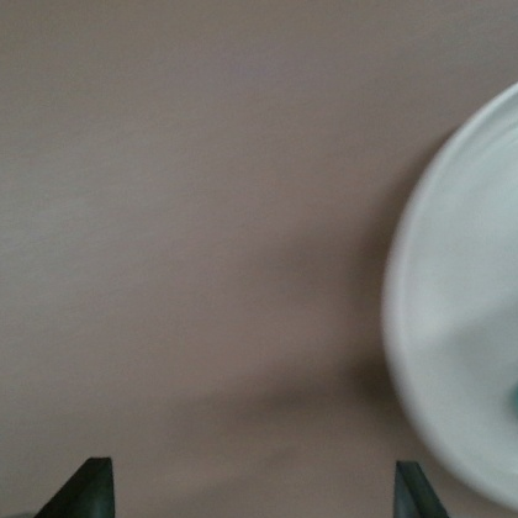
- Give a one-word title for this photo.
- Tableware
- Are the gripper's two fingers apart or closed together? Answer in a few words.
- Spread apart
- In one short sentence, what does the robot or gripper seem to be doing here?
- The gripper seems to be moving over a table near a piece of tableware.
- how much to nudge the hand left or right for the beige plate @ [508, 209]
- Right 0.106 meters.
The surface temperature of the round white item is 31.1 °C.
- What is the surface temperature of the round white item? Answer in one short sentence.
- The round white item's surface temperature is 31.1 °C.
